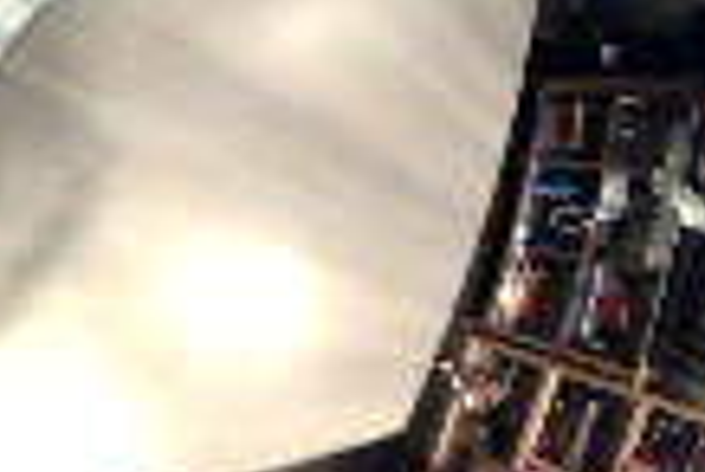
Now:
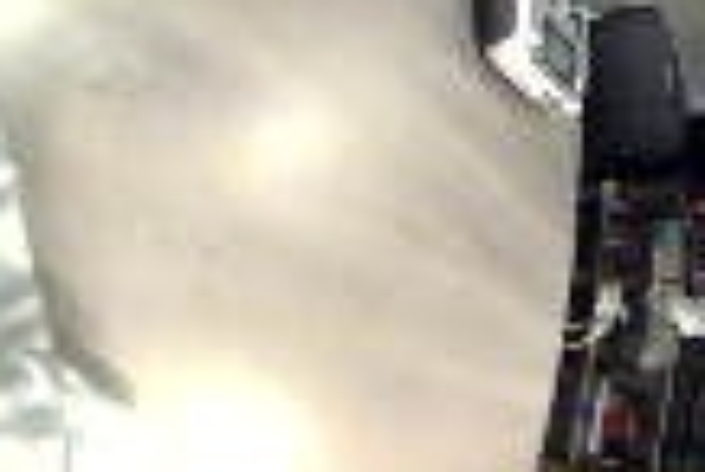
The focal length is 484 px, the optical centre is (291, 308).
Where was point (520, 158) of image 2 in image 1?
out of view
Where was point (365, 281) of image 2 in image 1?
out of view
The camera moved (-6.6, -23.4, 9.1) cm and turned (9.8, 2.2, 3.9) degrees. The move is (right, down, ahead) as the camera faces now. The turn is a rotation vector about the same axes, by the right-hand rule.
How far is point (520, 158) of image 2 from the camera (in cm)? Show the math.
Match in image 1: out of view, so can't triangulate
Depth by eye ≈ 43.5 cm
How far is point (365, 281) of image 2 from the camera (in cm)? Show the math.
Match in image 1: out of view, so can't triangulate
Depth by eye ≈ 29.9 cm
